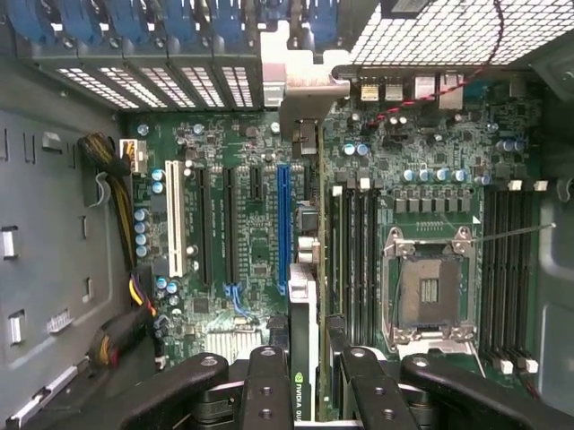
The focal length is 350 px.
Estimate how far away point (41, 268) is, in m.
0.175
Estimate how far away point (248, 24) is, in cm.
15.7
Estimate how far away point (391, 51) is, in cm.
21.0
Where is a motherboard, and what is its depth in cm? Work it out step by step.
Location: (228, 193)
Opposite edges: (137, 247), (507, 231)
Span in the image = √((507 - 137)² + (247 - 231)²) = 370 px
Physical span ≈ 28.9 cm
Distance from the camera = focal length · physical span / span in the image = 350 · 28.9 / 370 = 27.3 cm
